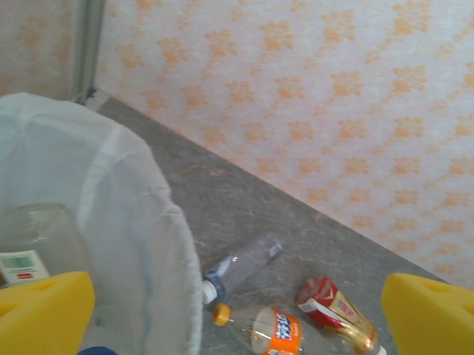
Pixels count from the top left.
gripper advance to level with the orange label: 0.218 meters
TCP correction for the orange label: 0.076 meters right; 0.333 meters down
